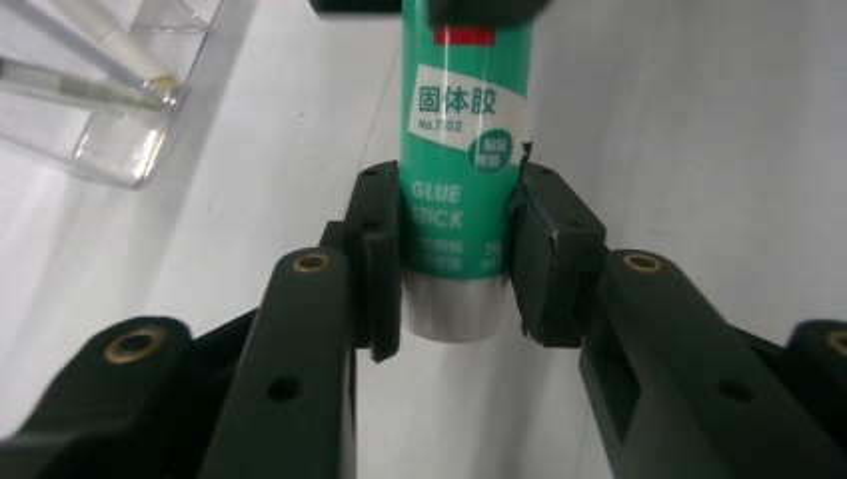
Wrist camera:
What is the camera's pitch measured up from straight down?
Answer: 23 degrees
